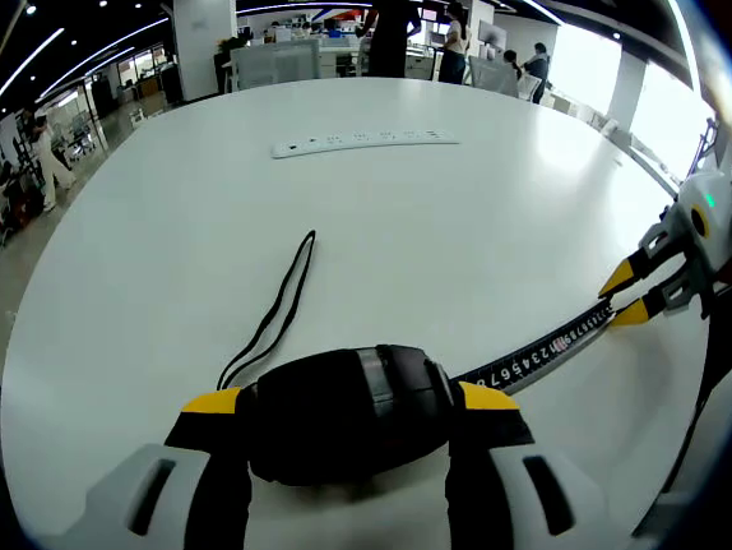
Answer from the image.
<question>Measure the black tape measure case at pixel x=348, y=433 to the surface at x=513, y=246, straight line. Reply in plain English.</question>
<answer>Estimated: 239 mm.</answer>
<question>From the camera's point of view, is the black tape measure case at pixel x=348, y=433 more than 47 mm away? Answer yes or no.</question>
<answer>yes</answer>
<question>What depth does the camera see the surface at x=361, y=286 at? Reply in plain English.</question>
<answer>Around 197 mm.</answer>
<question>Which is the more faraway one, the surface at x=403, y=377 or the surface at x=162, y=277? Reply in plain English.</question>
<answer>The surface at x=162, y=277 sits farther back.</answer>
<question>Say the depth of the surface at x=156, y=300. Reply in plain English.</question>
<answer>Roughly 173 mm.</answer>
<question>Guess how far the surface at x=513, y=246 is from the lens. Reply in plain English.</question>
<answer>That's 237 mm.</answer>
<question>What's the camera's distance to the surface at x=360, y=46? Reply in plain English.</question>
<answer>2167 mm.</answer>
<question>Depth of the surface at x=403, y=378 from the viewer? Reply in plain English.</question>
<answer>Roughly 75 mm from the viewpoint.</answer>
